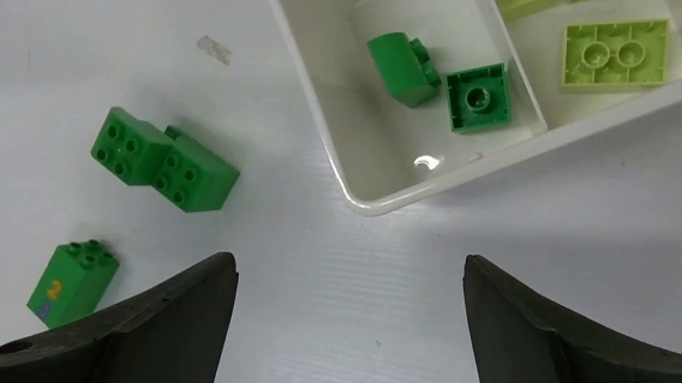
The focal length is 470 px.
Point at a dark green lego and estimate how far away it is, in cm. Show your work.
Position in the image: (479, 99)
Edge pixels: (449, 103), (508, 94)
Apparent size = sqrt((508 - 449)^2 + (103 - 94)^2) = 60 px
True size ≈ 3.1 cm
Depth = focal length * true size / apparent size = 470 * 3.1 / 60 = 24.3 cm
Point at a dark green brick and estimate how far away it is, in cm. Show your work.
Position in the image: (130, 147)
Edge pixels: (100, 133), (160, 164)
Apparent size = sqrt((160 - 100)^2 + (164 - 133)^2) = 68 px
True size ≈ 4.0 cm
Depth = focal length * true size / apparent size = 470 * 4.0 / 68 = 27.6 cm
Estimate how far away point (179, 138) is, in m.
0.317
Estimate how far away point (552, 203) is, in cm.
26.8
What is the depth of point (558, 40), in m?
0.258
